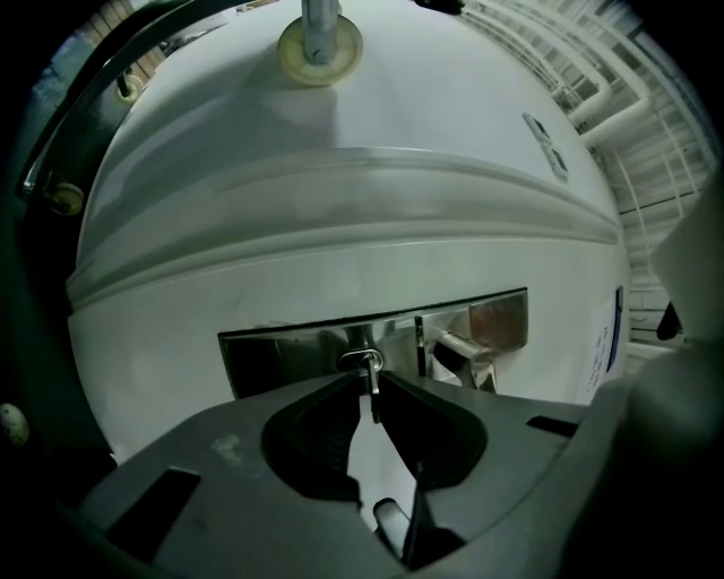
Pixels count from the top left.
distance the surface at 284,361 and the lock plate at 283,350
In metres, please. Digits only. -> 0.010
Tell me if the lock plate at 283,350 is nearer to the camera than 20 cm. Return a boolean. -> True
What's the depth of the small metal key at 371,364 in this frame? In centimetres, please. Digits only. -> 12.9
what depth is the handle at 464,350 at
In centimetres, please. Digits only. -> 11.3
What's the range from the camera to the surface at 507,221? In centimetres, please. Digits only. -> 16.2
